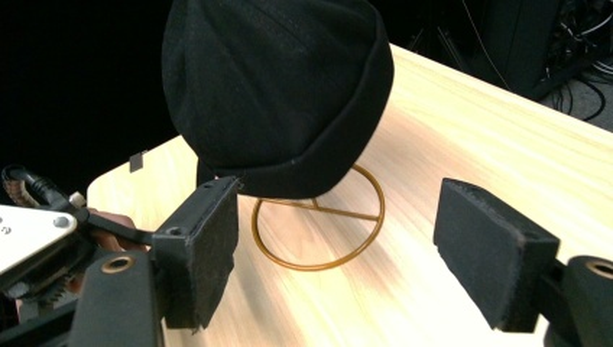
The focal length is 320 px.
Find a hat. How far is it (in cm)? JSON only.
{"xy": [279, 87], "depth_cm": 17.1}
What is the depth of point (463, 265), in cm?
8.7
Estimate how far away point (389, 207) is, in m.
0.353
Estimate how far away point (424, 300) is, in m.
0.278
